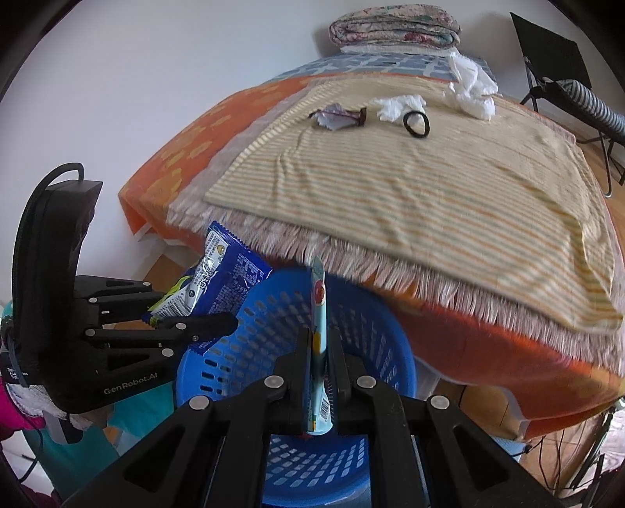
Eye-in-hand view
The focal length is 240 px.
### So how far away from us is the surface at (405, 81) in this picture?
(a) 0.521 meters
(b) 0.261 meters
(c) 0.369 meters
(c) 0.369 meters

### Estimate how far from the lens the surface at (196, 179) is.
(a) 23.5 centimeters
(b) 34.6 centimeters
(b) 34.6 centimeters

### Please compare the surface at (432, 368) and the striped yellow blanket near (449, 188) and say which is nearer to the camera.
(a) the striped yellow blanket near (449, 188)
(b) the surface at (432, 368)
(a) the striped yellow blanket near (449, 188)

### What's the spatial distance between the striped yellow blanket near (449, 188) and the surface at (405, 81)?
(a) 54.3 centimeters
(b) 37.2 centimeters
(b) 37.2 centimeters

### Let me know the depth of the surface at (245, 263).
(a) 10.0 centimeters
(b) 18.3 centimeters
(b) 18.3 centimeters

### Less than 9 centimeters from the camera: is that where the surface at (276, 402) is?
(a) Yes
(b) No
(a) Yes

